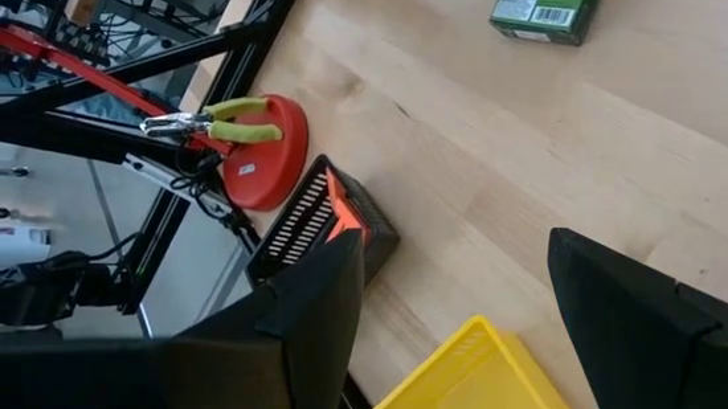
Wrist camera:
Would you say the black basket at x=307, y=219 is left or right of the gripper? Left.
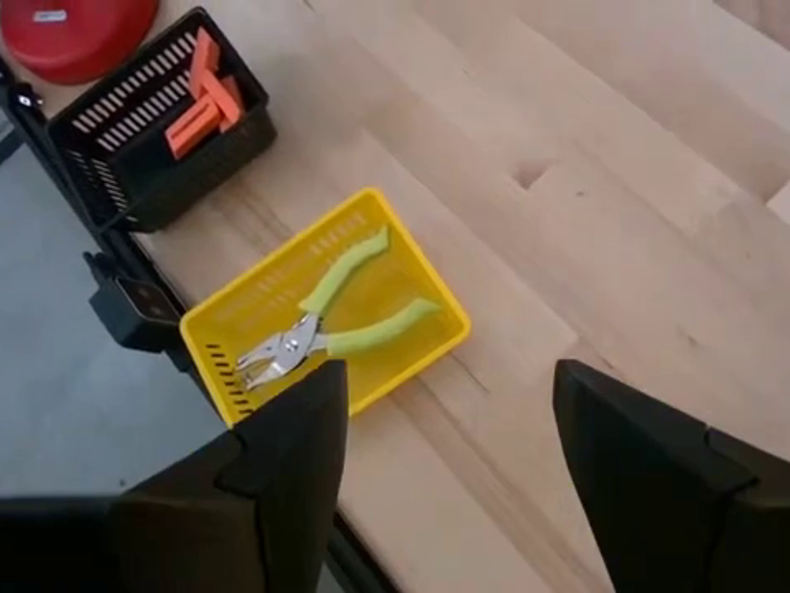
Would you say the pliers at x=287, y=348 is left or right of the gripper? Left.
